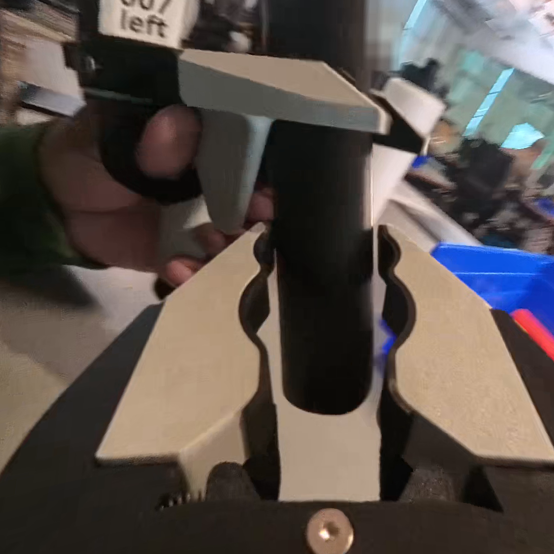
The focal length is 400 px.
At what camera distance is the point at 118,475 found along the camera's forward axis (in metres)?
0.066

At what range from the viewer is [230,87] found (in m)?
0.113

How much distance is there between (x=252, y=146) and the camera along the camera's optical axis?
12.4 centimetres

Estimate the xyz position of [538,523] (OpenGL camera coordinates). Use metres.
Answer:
(0.037, -0.034, -0.052)

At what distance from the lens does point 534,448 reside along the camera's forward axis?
6.0cm

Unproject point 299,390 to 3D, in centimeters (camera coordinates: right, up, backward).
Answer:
(1.0, -3.9, -14.0)

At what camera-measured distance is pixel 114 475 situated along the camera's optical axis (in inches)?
2.59

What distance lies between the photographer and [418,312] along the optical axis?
8.9 centimetres

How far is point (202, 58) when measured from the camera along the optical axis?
0.117 metres

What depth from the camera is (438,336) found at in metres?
0.082

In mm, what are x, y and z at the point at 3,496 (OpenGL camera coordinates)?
(-38, -31, -65)

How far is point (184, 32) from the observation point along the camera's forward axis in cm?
21.1
